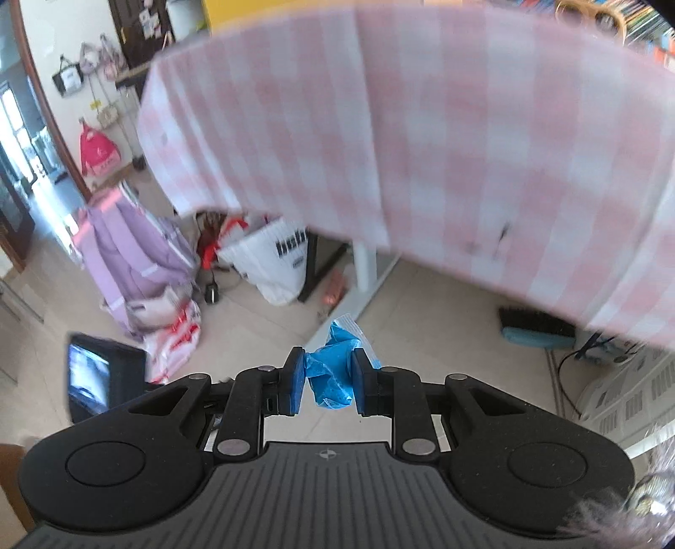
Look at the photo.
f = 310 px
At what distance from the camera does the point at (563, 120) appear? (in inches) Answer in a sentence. The distance between the lens and the point at (563, 120) is 4.5 inches.
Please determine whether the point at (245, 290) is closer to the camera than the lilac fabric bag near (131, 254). no
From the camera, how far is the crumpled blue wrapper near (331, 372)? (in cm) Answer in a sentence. The camera sees the crumpled blue wrapper near (331, 372) at a depth of 13.0 centimeters.
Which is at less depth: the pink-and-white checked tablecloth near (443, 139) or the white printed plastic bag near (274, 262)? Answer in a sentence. Comparing how far the pink-and-white checked tablecloth near (443, 139) and the white printed plastic bag near (274, 262) are from the camera, the nearer is the pink-and-white checked tablecloth.
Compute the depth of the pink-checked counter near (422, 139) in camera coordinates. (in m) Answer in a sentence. The pink-checked counter near (422, 139) is at a depth of 0.182 meters.
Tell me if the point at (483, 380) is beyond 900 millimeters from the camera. no
